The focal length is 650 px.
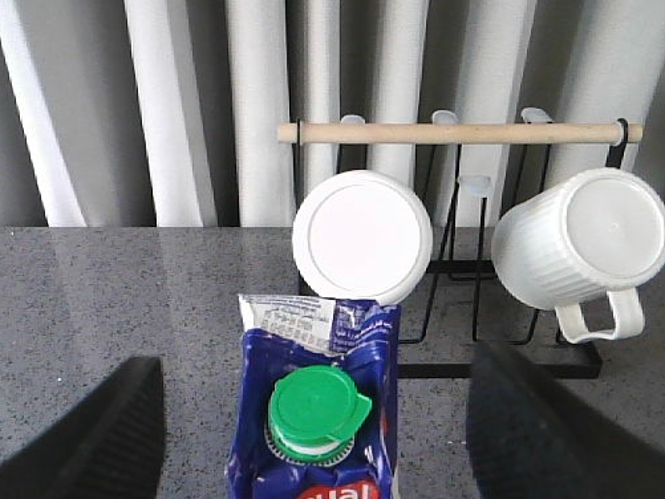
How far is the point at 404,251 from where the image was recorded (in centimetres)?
39.1

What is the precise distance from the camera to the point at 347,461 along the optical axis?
0.722ft

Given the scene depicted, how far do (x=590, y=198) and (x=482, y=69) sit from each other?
7.96 inches

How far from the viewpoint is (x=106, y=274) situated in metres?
0.589

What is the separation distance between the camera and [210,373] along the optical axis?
1.619ft

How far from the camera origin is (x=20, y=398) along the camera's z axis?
0.473 metres

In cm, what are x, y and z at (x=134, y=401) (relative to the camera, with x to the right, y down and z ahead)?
(-2.8, 2.2, 9.4)

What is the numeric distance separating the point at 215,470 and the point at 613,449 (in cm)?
38.3

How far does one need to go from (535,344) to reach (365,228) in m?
0.204

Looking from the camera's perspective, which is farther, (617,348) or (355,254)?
(617,348)

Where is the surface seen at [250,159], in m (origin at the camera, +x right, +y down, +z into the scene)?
(-0.077, -0.084, 0.604)

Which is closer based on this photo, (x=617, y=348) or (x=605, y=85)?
(x=617, y=348)

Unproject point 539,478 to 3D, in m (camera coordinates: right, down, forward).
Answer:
(0.027, 0.030, 0.088)

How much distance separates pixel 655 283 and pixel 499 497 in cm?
56.2

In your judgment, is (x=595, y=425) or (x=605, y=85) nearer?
(x=595, y=425)

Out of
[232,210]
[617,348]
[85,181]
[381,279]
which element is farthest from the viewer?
[232,210]

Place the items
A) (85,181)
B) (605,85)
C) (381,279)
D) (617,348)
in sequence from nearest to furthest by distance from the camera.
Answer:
(381,279)
(617,348)
(605,85)
(85,181)

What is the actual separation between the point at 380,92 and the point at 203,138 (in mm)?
168

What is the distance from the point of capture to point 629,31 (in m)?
0.533

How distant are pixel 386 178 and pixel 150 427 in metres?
0.311

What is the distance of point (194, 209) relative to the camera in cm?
63.7

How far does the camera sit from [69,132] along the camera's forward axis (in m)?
0.585

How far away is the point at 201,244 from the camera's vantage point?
62.9cm
